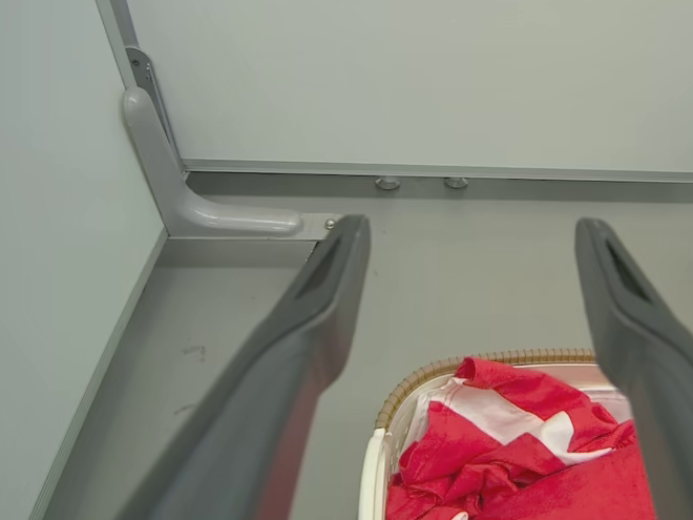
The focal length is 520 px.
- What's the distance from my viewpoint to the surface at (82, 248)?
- about 48.8 cm
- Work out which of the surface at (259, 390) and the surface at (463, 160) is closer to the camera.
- the surface at (259, 390)
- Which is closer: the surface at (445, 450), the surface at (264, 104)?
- the surface at (445, 450)
